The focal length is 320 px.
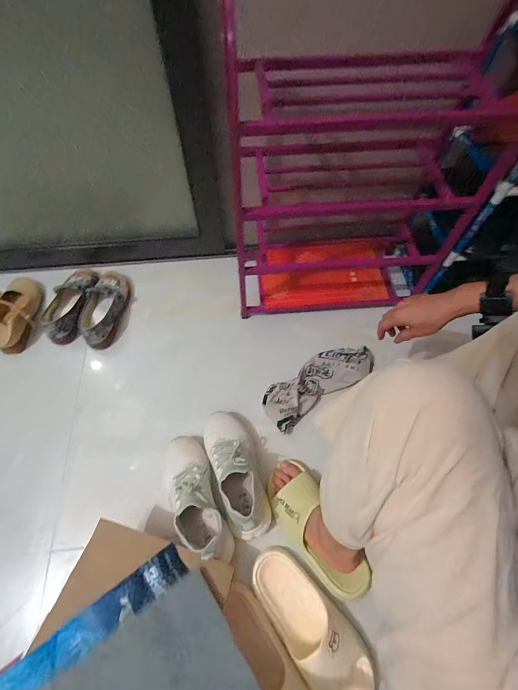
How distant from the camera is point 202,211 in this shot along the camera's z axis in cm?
91.2

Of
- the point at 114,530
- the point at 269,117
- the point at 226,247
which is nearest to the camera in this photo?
the point at 114,530

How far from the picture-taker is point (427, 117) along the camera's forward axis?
0.61 m

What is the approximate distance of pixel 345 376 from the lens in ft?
2.62

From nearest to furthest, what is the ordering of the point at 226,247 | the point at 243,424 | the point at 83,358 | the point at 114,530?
1. the point at 114,530
2. the point at 243,424
3. the point at 83,358
4. the point at 226,247

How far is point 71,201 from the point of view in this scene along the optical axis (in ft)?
2.98

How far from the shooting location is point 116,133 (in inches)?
29.43

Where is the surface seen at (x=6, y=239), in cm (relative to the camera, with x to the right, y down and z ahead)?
(-75.4, -31.6, 96.3)

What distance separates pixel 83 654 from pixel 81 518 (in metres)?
0.28

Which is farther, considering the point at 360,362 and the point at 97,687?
the point at 360,362

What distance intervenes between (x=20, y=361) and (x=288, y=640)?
889mm

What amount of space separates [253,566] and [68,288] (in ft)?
2.67

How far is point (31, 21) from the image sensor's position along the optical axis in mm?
581

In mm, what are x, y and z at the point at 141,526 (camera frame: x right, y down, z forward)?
(-267, 413, 733)

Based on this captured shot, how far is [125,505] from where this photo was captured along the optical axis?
2.489 ft

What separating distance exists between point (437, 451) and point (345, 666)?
0.51 m

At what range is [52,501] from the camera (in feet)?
2.34

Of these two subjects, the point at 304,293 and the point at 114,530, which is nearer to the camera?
the point at 114,530

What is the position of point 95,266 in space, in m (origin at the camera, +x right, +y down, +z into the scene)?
(-0.519, -0.248, 1.026)

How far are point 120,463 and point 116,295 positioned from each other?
448mm

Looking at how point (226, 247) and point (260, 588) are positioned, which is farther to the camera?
point (226, 247)

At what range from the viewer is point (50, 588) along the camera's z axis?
0.61 meters

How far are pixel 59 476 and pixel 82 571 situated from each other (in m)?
0.30
